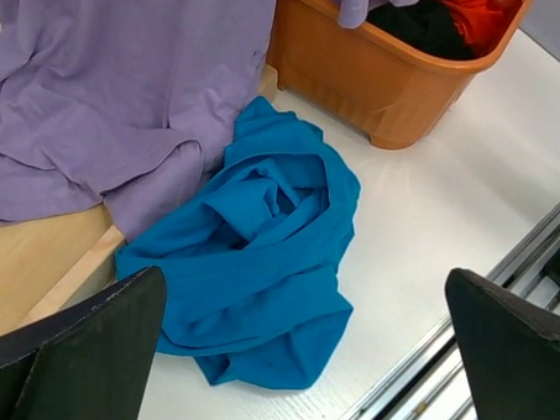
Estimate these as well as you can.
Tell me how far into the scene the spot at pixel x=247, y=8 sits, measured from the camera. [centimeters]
44.2 cm
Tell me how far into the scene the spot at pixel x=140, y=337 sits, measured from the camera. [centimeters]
12.9 cm
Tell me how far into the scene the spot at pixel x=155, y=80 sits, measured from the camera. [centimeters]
50.6 cm
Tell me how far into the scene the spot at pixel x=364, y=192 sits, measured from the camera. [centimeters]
56.0 cm
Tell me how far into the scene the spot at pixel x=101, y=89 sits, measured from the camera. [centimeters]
53.7 cm
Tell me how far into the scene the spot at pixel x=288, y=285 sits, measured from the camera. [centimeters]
41.6 cm
